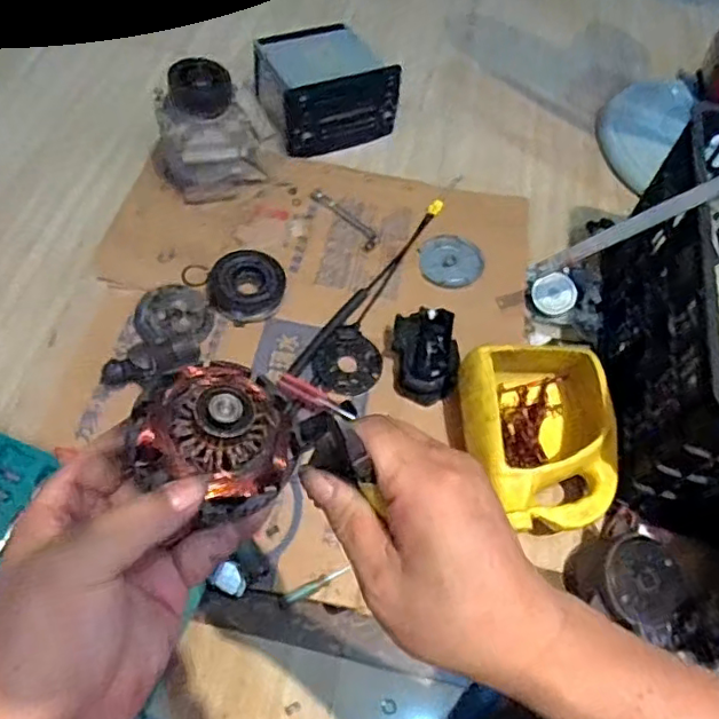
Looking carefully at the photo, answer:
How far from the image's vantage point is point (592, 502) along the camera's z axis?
0.774m

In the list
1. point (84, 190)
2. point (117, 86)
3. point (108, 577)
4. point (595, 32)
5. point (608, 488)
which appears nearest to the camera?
point (108, 577)

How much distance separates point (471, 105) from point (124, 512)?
118.4cm

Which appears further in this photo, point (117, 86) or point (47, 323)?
point (117, 86)

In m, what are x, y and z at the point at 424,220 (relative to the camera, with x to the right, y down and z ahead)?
(0.106, -0.227, 1.067)

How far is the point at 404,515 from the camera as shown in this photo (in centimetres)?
25.9

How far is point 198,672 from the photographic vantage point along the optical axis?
685mm

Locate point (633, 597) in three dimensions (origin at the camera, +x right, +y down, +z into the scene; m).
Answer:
(0.306, 0.265, 0.729)

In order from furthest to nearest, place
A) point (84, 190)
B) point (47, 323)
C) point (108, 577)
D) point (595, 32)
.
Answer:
point (595, 32) > point (84, 190) > point (47, 323) > point (108, 577)

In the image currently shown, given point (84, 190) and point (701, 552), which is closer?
point (701, 552)

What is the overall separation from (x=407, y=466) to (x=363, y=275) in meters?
0.769

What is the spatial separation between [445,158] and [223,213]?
0.422 m

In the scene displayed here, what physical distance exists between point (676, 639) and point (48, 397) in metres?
0.819

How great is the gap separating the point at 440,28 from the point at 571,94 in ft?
1.037

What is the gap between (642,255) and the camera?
36.78 inches

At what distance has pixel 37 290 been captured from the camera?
93.1 centimetres

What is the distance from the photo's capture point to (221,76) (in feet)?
3.107

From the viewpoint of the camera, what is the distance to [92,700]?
0.792 ft

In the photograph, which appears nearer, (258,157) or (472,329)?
(472,329)

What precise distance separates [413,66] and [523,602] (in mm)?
1274

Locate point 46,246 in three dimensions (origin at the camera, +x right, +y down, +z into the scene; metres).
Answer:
(-0.473, -0.170, 0.987)

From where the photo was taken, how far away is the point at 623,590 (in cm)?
72.5

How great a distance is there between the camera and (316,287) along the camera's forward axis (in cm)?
99.3
